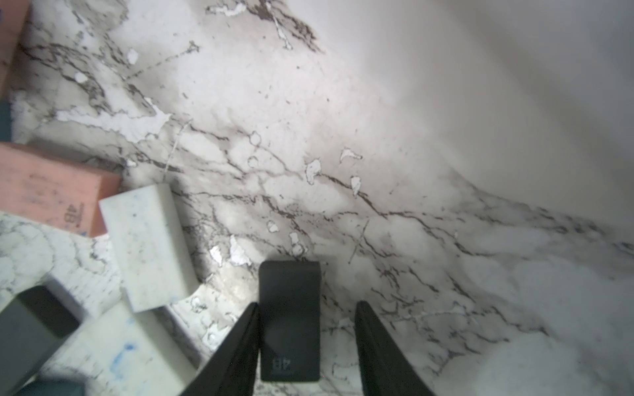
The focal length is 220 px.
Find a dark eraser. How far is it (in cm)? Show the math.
Pixel: (289, 279)
Edges: (260, 321), (319, 321)
Size in the image = 319 - 260 = 59 px
Actual size ≈ 2.3 cm
Distance = focal length × actual size / size in the image = 220 × 2.3 / 59 = 8.6 cm
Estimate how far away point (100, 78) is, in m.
0.09
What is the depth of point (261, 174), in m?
0.09
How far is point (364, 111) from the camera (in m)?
0.09
